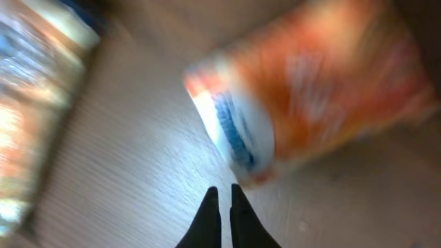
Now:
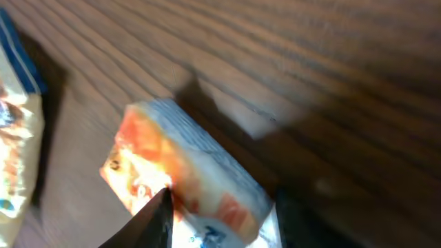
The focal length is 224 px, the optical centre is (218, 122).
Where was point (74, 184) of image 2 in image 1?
[129, 173]
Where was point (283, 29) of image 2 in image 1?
out of view
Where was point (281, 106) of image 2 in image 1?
out of view
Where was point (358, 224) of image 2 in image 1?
out of view
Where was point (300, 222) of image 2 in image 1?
on the gripper
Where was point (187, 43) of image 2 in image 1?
out of view
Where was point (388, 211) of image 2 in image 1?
out of view
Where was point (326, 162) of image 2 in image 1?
out of view
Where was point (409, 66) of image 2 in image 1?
out of view
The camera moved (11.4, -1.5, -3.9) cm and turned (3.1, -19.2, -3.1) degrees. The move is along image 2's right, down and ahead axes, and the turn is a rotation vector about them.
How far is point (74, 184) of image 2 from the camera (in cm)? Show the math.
Same point in image 1: (129, 173)
Lens distortion: small
Corrected for the turn = (129, 173) rotated by (-3.1, 19.2, 3.1) degrees = (205, 179)
Parallax in x = 205 − 74 = 131 px
Pixels from centre = 205 − 218 = -13 px
Depth = (focal length × move right − pixels from centre × move ahead) ÷ parallax = (224 × 11.4 − (-13) × (-3.9)) ÷ 131 = (2553.6 − 50.7) ÷ 131 = 2502.9 ÷ 131 = 19.1 cm
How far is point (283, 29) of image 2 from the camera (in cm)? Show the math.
Same point in image 1: out of view, so can't triangulate
Depth by eye ≈ 8.5 cm
